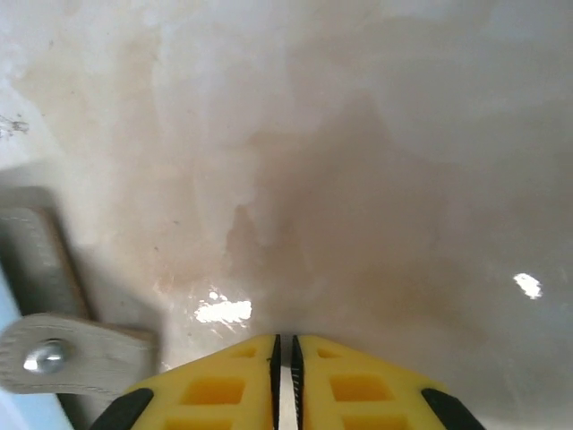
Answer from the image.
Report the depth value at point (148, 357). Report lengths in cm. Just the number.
10.3
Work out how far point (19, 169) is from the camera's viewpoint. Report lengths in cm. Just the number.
10.0
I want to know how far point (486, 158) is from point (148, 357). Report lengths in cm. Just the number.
10.2
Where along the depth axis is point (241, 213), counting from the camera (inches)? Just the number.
3.4
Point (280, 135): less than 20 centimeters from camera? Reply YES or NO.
YES
